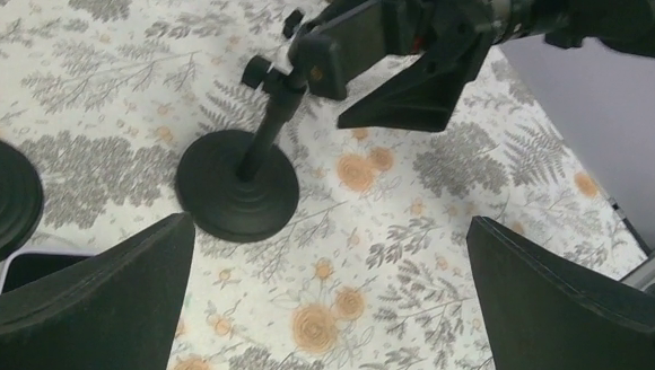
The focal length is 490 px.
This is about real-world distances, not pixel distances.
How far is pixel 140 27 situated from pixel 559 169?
55.8 centimetres

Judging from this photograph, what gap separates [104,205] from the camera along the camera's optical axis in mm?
394

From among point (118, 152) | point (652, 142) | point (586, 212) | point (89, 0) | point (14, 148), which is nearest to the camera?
point (14, 148)

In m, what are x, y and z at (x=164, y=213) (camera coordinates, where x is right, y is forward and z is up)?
(-0.136, 0.411, -0.024)

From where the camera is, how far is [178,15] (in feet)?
1.71

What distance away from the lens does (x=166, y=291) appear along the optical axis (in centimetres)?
12.8

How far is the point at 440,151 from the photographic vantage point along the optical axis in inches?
22.93

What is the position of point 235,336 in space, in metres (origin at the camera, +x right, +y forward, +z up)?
(-0.072, 0.387, -0.119)

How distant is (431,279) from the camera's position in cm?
48.7

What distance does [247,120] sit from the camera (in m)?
0.49

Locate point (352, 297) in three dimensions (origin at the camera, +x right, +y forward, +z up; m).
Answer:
(0.023, 0.443, -0.101)

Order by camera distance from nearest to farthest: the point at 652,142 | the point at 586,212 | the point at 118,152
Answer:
the point at 118,152 → the point at 586,212 → the point at 652,142

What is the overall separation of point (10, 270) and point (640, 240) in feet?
2.45

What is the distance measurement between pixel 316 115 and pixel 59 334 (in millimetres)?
463

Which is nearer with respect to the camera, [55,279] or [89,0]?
[55,279]

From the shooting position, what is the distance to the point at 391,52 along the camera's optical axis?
0.971 ft

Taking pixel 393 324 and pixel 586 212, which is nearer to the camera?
pixel 393 324

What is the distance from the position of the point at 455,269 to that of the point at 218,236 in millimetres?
247

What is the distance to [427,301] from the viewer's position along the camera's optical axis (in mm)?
473

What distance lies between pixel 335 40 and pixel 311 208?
0.782ft

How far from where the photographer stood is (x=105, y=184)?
15.86 inches

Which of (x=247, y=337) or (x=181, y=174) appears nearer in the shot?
(x=247, y=337)

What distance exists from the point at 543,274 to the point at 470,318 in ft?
1.36
